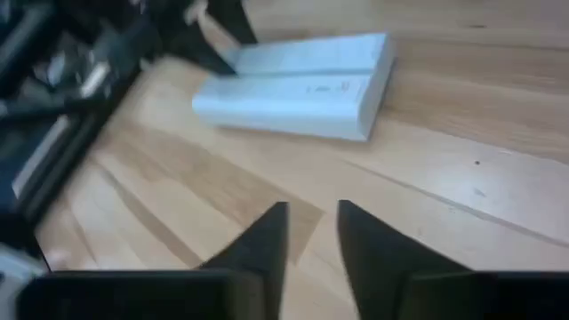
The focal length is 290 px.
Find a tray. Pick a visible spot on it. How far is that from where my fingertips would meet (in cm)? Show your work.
Where the fingertips would meet: at (313, 210), depth ~ 10.9 cm
Tray: at (302, 81), depth ~ 24.2 cm
Ahead = object depth - fingertip depth = 24.2 - 10.9 = 13.3 cm
Right of the fingertips ~ 0.4 cm
Down from the fingertips ~ -8.5 cm
Distance = sqrt(ahead**2 + right**2 + down**2) = sqrt(13.3**2 + 0.4**2 + (-8.5)**2) = 15.8 cm
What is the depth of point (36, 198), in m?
0.445
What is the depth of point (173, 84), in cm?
42.3
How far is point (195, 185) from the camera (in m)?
0.309
